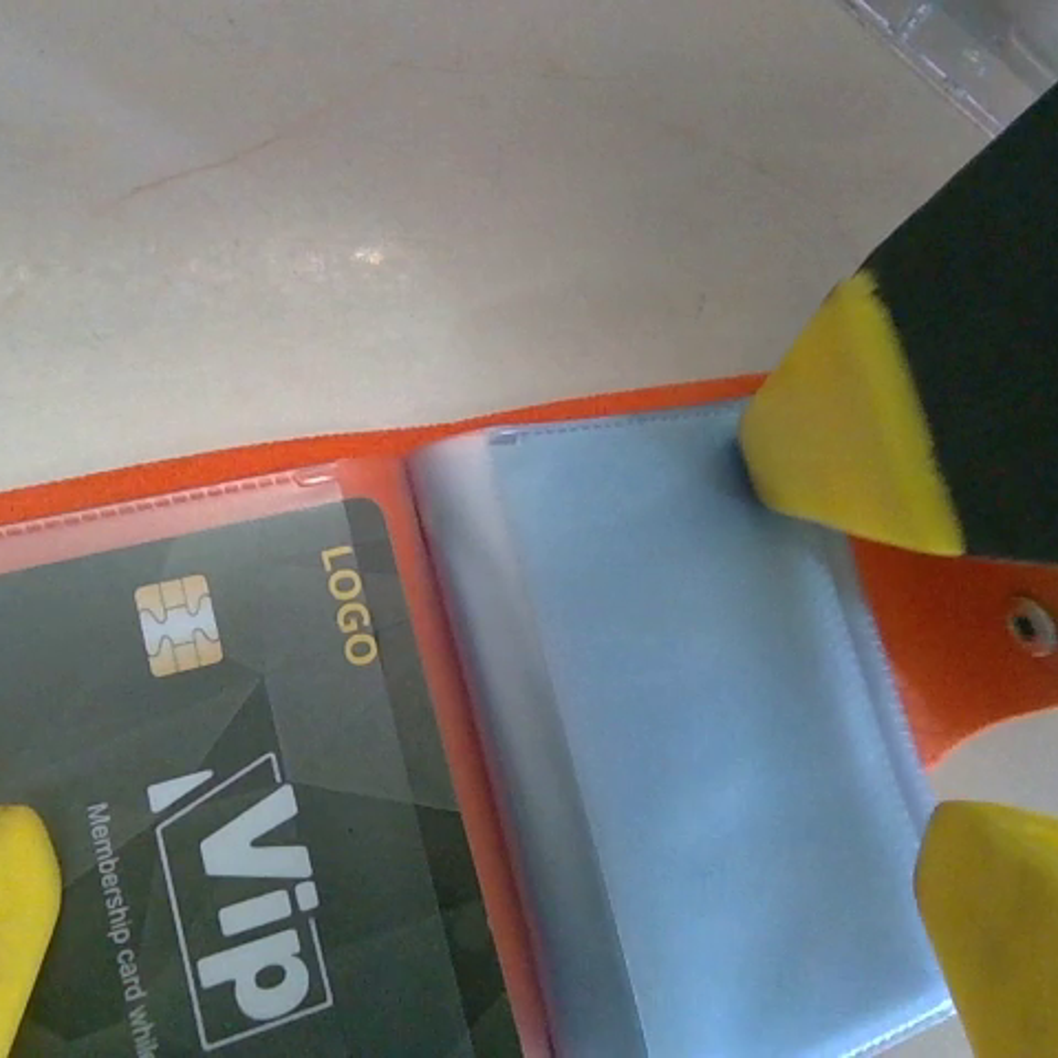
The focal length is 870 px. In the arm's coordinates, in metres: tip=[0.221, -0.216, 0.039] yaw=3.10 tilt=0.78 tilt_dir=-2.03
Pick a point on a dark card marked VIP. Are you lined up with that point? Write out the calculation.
Dark card marked VIP: at (206, 794)
Where the gripper would land if it went straight down: (426, 834)
Error right in the image ≈ -0.027 m
Error up in the image ≈ 0.005 m
Image right, in the arm's axes = (cos(yaw), sin(yaw)) = (cos(3.10), sin(3.10)) = (-0.999, 0.042)
Image up, in the arm's axes = (-sin(yaw), cos(yaw)) = (-0.042, -0.999)
Move = error right * image right + error up * image up = -0.027 * (-0.999, 0.042) + 0.005 * (-0.042, -0.999) = (0.027, -0.006) m
New position = tip + move = (0.221, -0.216) + (0.027, -0.006) = (0.248, -0.222) m
Distance to move = sqrt(0.027^2 + (-0.006)^2) = 0.028 m
Lined up (within 0.02 m)? 0.028 >= 0.02, so no
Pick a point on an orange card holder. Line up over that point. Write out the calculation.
Orange card holder: at (997, 640)
Where the gripper would land if it went straight down: (426, 834)
Error right in the image ≈ 0.095 m
Error up in the image ≈ 0.027 m
Image right, in the arm's axes = (cos(yaw), sin(yaw)) = (cos(3.10), sin(3.10)) = (-0.999, 0.042)
Image up, in the arm's axes = (-sin(yaw), cos(yaw)) = (-0.042, -0.999)
Move = error right * image right + error up * image up = 0.095 * (-0.999, 0.042) + 0.027 * (-0.042, -0.999) = (-0.096, -0.023) m
New position = tip + move = (0.221, -0.216) + (-0.096, -0.023) = (0.125, -0.239) m
Distance to move = sqrt((-0.096)^2 + (-0.023)^2) = 0.099 m
Lined up before moving (within 0.02 m)? 0.099 >= 0.02, so no
